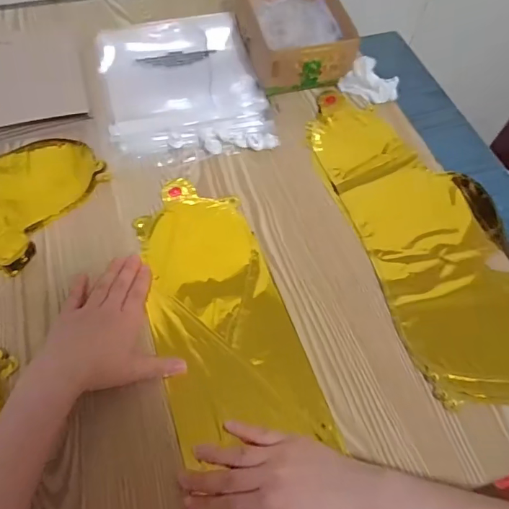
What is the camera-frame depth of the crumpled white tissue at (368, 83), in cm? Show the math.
Edge pixels: (352, 64), (397, 98)
Real span across the view ≈ 7.6 cm
Apparent span = √((397 − 352)² + (98 − 64)²) = 56 px
Focal length ≈ 450 px
Distance from the camera = focal length × real span ÷ apparent span = 450 × 7.6 ÷ 56 = 61.1 cm
